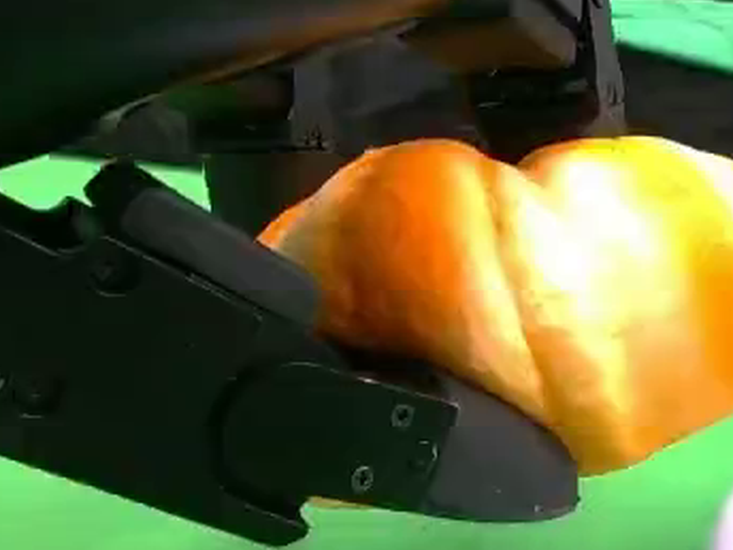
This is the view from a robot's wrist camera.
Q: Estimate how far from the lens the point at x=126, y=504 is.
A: The camera is 0.240 m from the point at x=126, y=504.
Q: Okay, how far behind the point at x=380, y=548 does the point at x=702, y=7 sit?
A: 0.649 m.
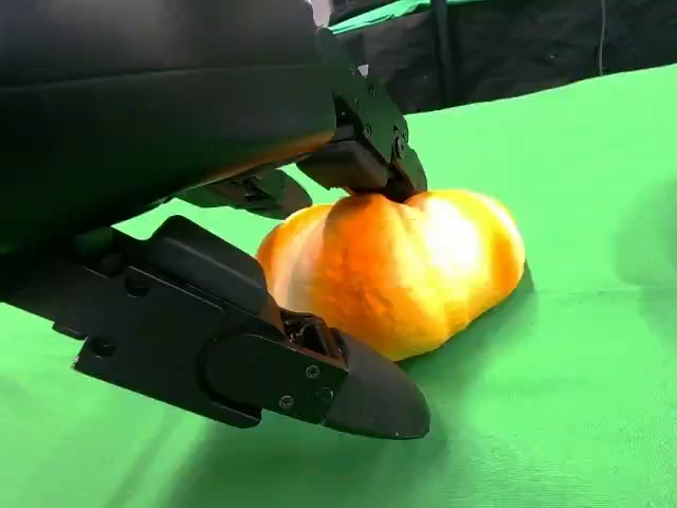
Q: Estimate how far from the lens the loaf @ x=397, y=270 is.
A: The camera is 0.117 m from the loaf @ x=397, y=270.
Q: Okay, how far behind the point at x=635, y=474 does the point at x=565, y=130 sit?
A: 0.208 m.
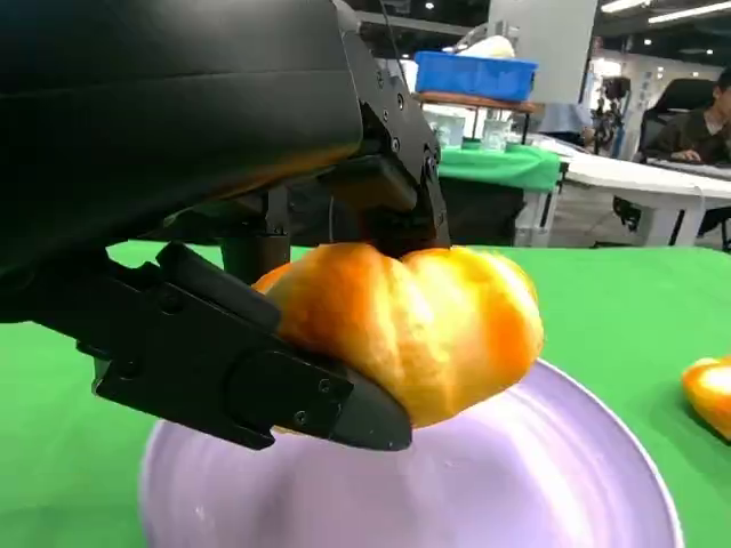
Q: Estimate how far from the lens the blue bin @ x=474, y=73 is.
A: The camera is 0.902 m from the blue bin @ x=474, y=73.
